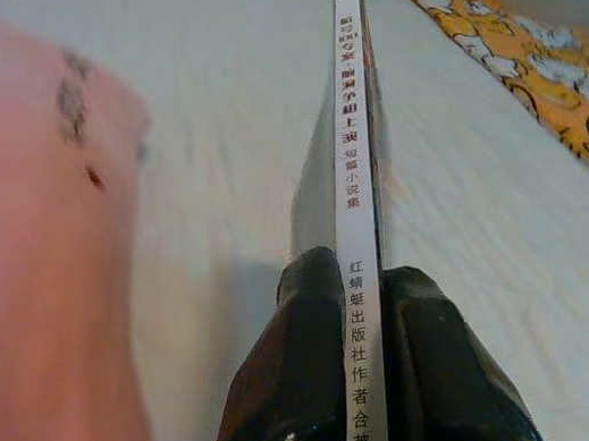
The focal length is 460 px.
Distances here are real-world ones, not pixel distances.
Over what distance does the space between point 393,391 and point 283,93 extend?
493 millimetres

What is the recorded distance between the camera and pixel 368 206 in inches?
3.89

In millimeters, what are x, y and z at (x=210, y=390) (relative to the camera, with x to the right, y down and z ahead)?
(-45, 92, 250)

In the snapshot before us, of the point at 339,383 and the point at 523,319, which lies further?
the point at 523,319

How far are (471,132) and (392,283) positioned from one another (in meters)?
0.592

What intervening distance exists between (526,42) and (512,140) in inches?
21.97

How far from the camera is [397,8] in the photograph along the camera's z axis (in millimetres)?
957

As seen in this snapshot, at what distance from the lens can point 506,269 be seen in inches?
16.17

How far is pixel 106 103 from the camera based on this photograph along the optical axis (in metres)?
0.273

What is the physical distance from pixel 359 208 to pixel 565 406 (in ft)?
1.007

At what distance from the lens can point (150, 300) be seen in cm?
27.9

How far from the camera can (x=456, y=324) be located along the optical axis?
0.070m

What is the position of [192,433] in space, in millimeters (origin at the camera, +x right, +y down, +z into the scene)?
(-51, 107, 231)

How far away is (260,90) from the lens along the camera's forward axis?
0.525 meters

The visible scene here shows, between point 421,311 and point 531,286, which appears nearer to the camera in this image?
point 421,311

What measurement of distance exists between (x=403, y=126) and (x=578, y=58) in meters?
0.838

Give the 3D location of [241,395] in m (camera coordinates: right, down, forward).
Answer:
(-0.008, 0.025, 0.066)

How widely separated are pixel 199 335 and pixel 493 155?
465mm

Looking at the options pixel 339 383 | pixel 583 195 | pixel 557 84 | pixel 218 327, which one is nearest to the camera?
pixel 339 383

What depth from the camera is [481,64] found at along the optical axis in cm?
84.8

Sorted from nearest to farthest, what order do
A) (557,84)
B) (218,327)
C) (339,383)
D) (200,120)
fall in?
(339,383)
(218,327)
(200,120)
(557,84)

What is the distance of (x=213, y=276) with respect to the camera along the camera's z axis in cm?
30.8

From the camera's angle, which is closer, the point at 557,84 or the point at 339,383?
the point at 339,383
